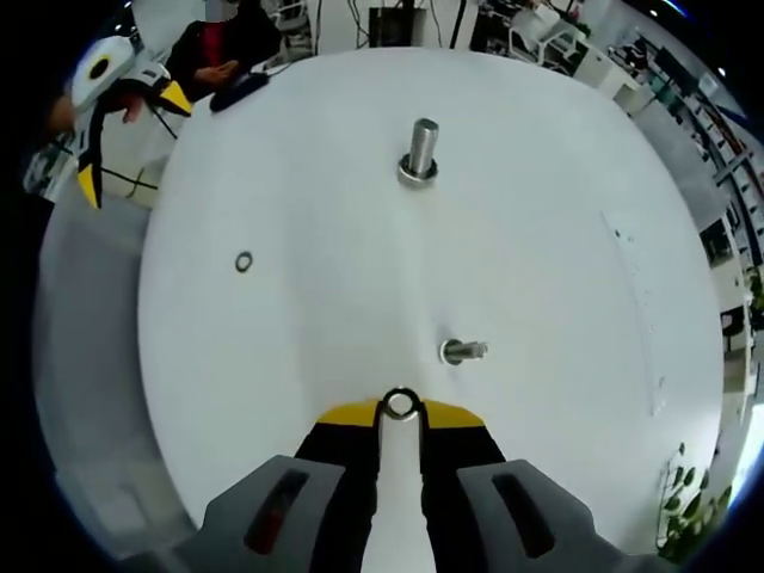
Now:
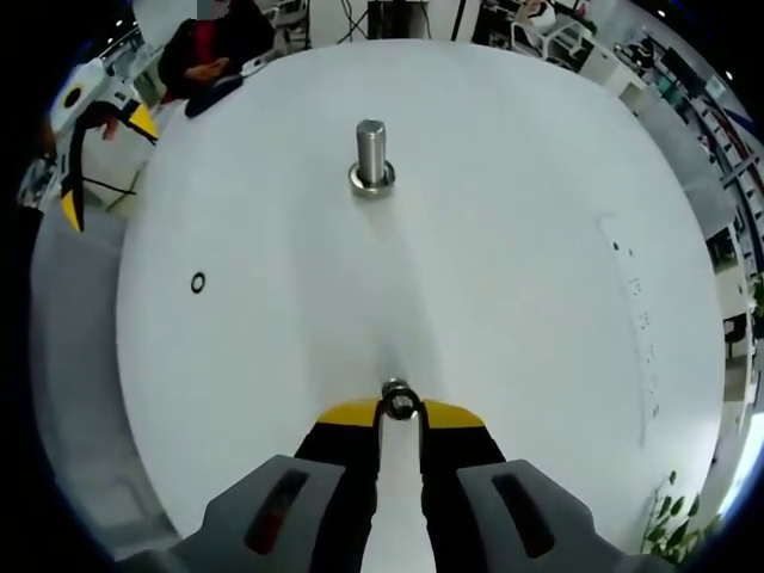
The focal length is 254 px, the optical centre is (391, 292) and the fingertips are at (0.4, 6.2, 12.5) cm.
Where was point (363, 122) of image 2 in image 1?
[420, 120]
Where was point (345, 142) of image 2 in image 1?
[383, 140]
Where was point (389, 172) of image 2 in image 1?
[433, 166]
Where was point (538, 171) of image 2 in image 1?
[550, 171]
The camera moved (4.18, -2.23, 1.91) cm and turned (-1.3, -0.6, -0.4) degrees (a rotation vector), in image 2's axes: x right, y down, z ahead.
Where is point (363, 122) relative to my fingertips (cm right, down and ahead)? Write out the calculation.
In image 1: (420, 120)
Lens distortion: too large to triangulate
Depth by eye ≈ 13.6 cm
Right of the camera ≈ -1.8 cm
Down from the camera ≈ -10.9 cm
Offset = (right, down, depth) − fingertips = (-1.8, -10.9, 13.6) − (0.4, 6.2, 12.5) = (-2.2, -17.1, 1.1) cm
Between the fingers? no
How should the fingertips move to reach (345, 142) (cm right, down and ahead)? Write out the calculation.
In image 1: (383, 140)
Lens distortion: too large to triangulate
Depth by eye ≈ 21.2 cm
Right of the camera ≈ -4.4 cm
Down from the camera ≈ -14.5 cm
Offset = (right, down, depth) − fingertips = (-4.4, -14.5, 21.2) − (0.4, 6.2, 12.5) = (-4.8, -20.7, 8.7) cm
Between the fingers? no
